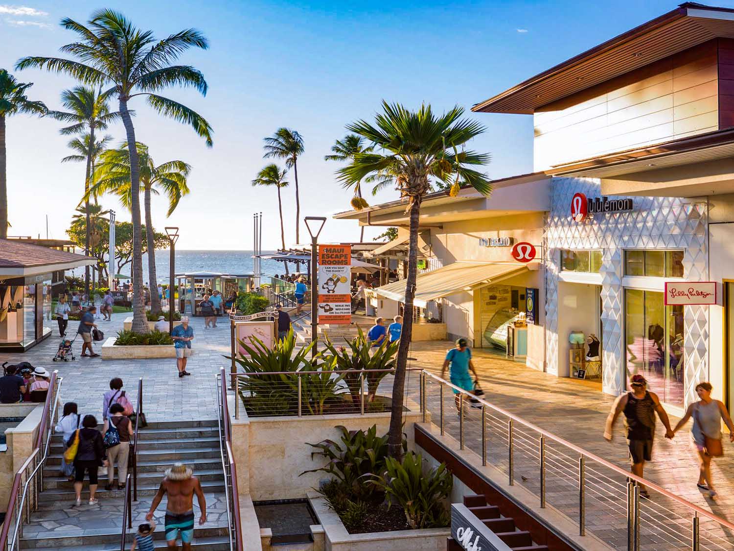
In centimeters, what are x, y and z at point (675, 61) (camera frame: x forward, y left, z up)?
(1429, -623, 432)

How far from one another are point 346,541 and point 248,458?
9.16 ft

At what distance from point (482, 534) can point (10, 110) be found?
31194 millimetres

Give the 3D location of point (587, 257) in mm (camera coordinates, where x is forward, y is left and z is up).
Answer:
(16555, -5192, 426)

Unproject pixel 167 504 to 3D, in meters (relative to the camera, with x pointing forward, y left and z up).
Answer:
(8.76, 2.54, -2.92)

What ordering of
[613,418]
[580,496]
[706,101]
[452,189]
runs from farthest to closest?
1. [706,101]
2. [452,189]
3. [613,418]
4. [580,496]

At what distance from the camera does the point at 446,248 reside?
25.1m

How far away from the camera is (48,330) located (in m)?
26.4

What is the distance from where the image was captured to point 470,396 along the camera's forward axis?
37.5 ft

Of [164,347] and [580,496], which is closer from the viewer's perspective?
[580,496]

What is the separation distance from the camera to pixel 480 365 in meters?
19.2

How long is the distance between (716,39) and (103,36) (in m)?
17.8

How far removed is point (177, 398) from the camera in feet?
50.3

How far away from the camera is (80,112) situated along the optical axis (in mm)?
43272

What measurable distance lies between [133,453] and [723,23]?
12.6 m

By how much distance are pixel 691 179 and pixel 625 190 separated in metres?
1.50

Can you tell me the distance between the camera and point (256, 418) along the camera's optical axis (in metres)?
12.2

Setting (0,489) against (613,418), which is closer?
(613,418)

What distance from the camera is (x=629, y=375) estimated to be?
14832mm

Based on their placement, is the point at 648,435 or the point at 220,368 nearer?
the point at 648,435

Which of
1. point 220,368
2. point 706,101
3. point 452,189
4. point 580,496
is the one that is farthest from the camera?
point 220,368

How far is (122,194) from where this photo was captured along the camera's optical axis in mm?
37329

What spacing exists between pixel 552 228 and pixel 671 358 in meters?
5.36
